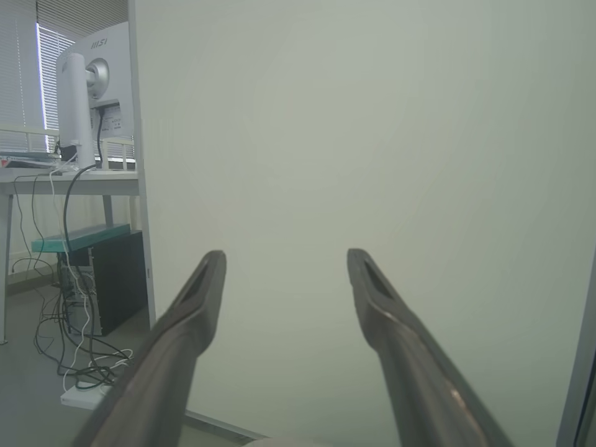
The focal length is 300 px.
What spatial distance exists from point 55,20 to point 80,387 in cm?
292.7

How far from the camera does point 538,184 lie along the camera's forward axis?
1.676 ft

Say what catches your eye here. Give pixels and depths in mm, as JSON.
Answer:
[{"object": "pale wall panel", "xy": [392, 156], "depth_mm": 590}]

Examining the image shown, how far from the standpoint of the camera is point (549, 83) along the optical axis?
0.490 m

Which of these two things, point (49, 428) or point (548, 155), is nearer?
point (548, 155)

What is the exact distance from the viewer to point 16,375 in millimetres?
1153

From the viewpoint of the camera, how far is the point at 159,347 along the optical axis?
66 mm

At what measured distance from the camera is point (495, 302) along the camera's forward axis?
0.553 metres

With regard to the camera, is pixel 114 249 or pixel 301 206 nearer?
pixel 301 206

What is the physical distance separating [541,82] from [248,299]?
710 mm

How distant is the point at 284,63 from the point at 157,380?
2.261 ft

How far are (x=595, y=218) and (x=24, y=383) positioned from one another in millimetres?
1791

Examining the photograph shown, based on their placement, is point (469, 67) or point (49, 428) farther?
point (49, 428)

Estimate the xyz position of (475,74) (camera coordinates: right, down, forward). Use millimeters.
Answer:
(304, -255, 526)

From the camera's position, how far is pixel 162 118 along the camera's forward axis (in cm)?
77.3

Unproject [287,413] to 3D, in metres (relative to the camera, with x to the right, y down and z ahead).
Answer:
(-0.026, 0.482, 0.746)

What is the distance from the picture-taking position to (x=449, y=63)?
0.538m

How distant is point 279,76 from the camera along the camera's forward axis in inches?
25.65
